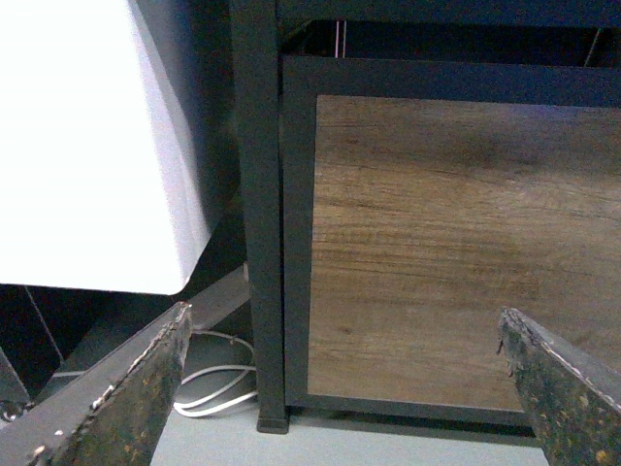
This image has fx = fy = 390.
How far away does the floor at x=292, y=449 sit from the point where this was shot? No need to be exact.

About 59 centimetres.

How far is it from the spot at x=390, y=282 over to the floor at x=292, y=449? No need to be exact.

It comes to 35 centimetres.

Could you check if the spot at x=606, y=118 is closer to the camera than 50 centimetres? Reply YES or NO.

YES

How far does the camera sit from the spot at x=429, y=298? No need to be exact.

It's roughly 41 centimetres from the lens.

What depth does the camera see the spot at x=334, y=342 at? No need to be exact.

Looks like 47 centimetres.

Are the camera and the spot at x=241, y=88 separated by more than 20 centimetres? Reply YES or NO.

YES

